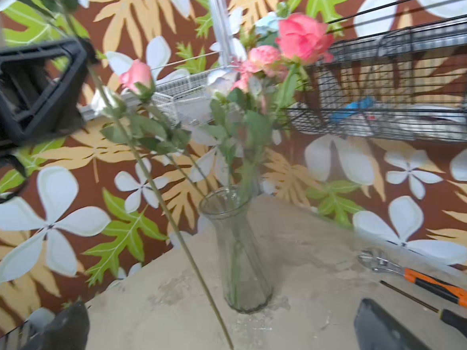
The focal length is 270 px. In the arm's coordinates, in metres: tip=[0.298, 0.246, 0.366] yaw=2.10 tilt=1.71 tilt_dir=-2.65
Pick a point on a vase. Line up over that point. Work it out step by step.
Vase: pixel (247, 286)
Spot straight below the gripper: below the picture
Error right in the picture ≈ -0.018 m
Error up in the picture ≈ 0.340 m
Picture right, in the arm's axes = (cos(yaw), sin(yaw)) = (cos(2.10), sin(2.10)) = (-0.505, 0.863)
Picture up, in the arm's axes = (-sin(yaw), cos(yaw)) = (-0.863, -0.505)
Move = error right * picture right + error up * picture up = -0.018 * (-0.505, 0.863) + 0.340 * (-0.863, -0.505) = (-0.284, -0.187) m
New position = tip + move = (0.298, 0.246) + (-0.284, -0.187) = (0.014, 0.059) m
Distance to move = sqrt((-0.284)^2 + (-0.187)^2) = 0.340 m
Lined up before moving (within 0.02 m)? 0.340 >= 0.02, so no
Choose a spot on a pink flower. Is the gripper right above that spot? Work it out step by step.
Pink flower: pixel (305, 43)
Spot straight below the gripper: below the picture
Error right in the picture ≈ 0.128 m
Error up in the picture ≈ 0.291 m
Picture right, in the arm's axes = (cos(yaw), sin(yaw)) = (cos(2.10), sin(2.10)) = (-0.505, 0.863)
Picture up, in the arm's axes = (-sin(yaw), cos(yaw)) = (-0.863, -0.505)
Move = error right * picture right + error up * picture up = 0.128 * (-0.505, 0.863) + 0.291 * (-0.863, -0.505) = (-0.316, -0.036) m
New position = tip + move = (0.298, 0.246) + (-0.316, -0.036) = (-0.018, 0.210) m
Distance to move = sqrt((-0.316)^2 + (-0.036)^2) = 0.318 m
Lined up (within 0.02 m)? 0.318 >= 0.02, so no
